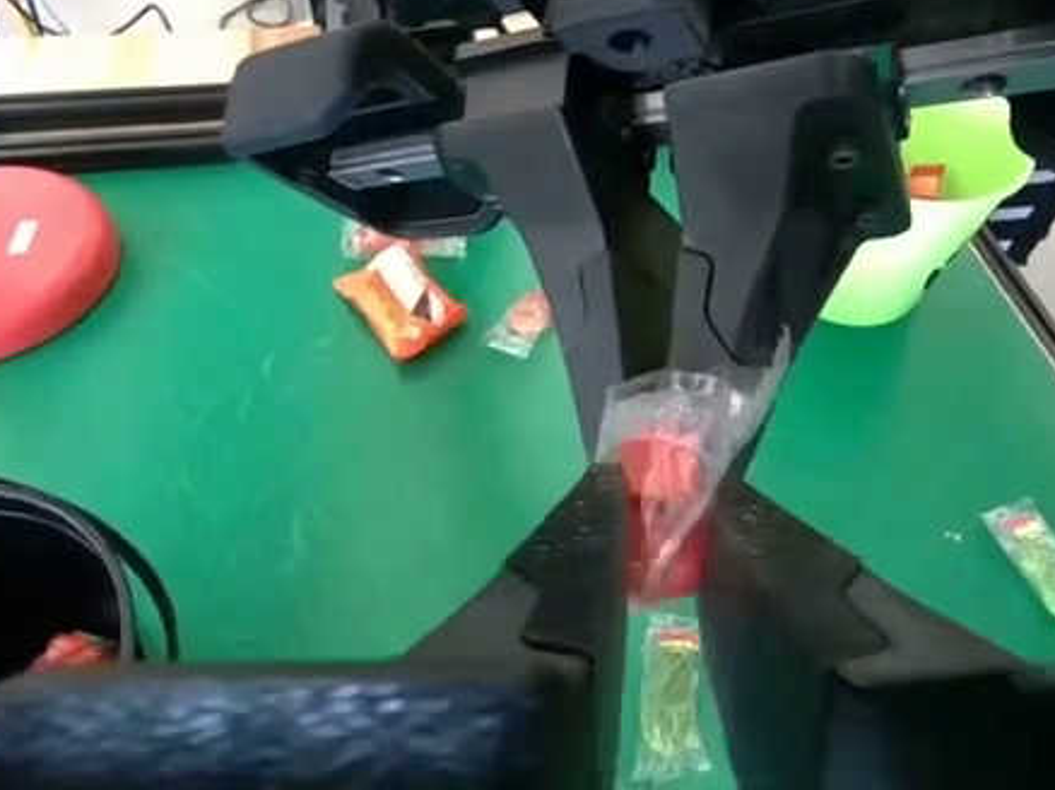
the orange-red candy wrapper at (408, 309) width (real): 4.6 centimeters
depth reading for the orange-red candy wrapper at (408, 309): 45.6 centimeters
